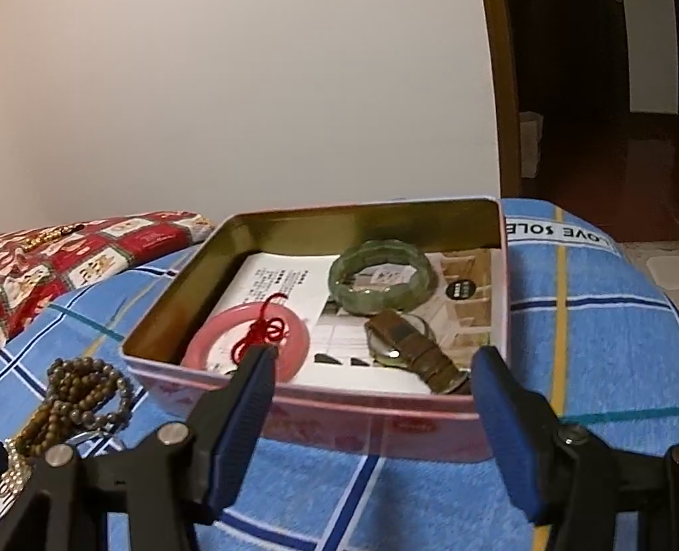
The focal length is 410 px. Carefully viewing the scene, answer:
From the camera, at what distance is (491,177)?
1.197m

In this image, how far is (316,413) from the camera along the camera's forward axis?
161 mm

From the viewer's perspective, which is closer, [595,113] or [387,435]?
[387,435]

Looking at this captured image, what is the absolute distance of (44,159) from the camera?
1684 mm

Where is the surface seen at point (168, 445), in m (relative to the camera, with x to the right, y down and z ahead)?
(-0.036, 0.036, 0.075)

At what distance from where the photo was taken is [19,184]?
5.600 ft

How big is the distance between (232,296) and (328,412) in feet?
0.508

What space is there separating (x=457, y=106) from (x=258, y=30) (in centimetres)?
67.1

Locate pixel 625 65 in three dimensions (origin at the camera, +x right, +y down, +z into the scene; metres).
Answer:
(1.865, -1.366, 1.935)

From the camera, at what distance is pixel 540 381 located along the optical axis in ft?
0.569

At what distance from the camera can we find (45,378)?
255 mm

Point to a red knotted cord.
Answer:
(244, 342)

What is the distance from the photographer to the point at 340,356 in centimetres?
22.5

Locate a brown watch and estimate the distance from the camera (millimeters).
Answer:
[410, 348], 193 millimeters

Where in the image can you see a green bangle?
(383,276)

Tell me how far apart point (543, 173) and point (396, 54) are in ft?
3.722

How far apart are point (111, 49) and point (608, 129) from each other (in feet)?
9.496

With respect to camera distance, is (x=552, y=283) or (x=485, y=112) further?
(x=485, y=112)

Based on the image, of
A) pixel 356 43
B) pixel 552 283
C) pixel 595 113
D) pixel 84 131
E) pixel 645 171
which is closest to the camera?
pixel 552 283

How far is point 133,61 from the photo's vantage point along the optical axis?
126.6 cm
